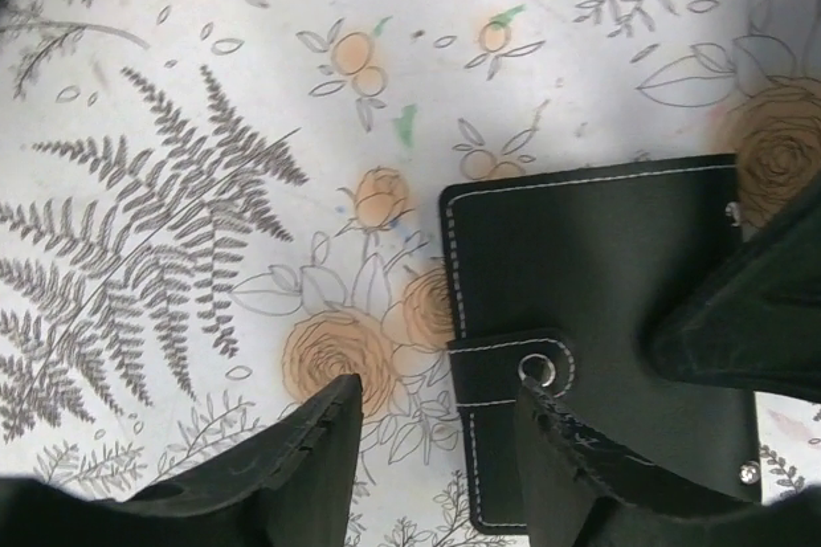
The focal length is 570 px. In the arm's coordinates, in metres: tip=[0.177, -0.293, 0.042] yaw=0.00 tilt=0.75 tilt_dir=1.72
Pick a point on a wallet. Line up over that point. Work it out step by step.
Wallet: pixel (587, 245)
Spot straight below the gripper: (447, 368)
Gap right in the image ≈ 0.039 m
Gap up in the image ≈ 0.037 m
Image right, in the arm's axes = (cos(yaw), sin(yaw)) = (cos(0.00), sin(0.00)) = (1.000, 0.000)
Image up, in the arm's axes = (-sin(yaw), cos(yaw)) = (0.000, 1.000)
Move = gap right × image right + gap up × image up = 0.039 × (1.000, 0.000) + 0.037 × (0.000, 1.000) = (0.039, 0.037) m
Target = tip + move = (0.177, -0.293) + (0.039, 0.037) = (0.216, -0.256) m
Distance to move = √(0.039² + 0.037²) = 0.054 m
Lined up before the move (within 0.02 m)? 0.054 ≥ 0.02, so no
